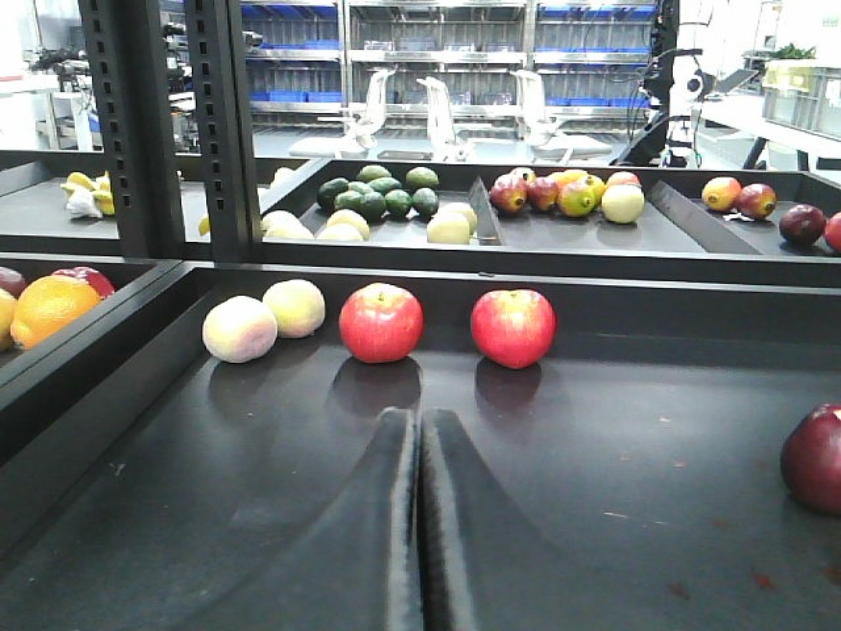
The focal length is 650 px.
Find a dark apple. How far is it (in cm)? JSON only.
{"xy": [814, 456], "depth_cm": 50.6}
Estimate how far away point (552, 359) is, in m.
0.781
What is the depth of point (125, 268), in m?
0.893
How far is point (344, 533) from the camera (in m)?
0.077
